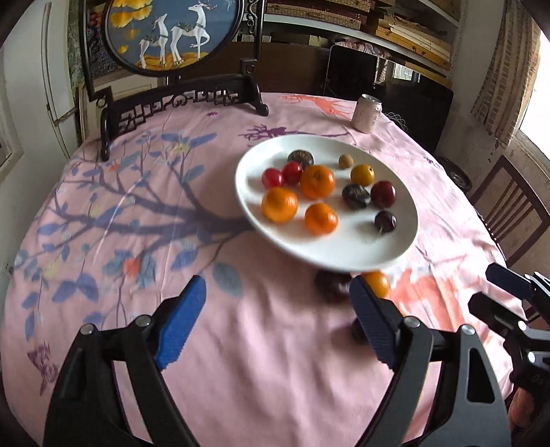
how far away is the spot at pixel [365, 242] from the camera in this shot 0.249 m
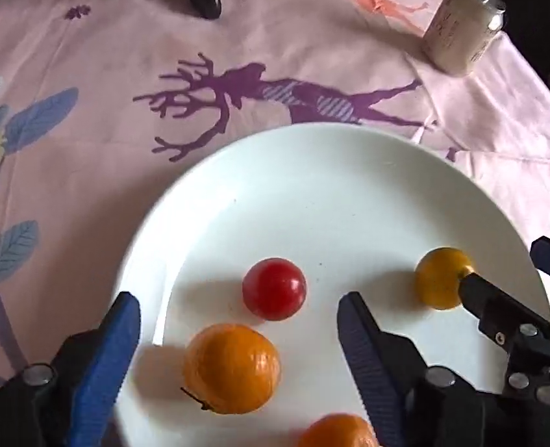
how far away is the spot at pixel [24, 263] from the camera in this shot 0.183 m
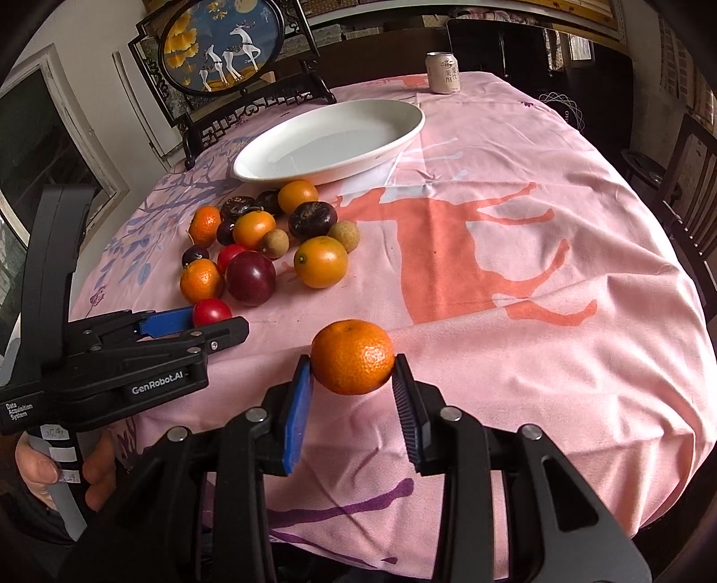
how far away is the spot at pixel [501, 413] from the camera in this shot 0.109 m
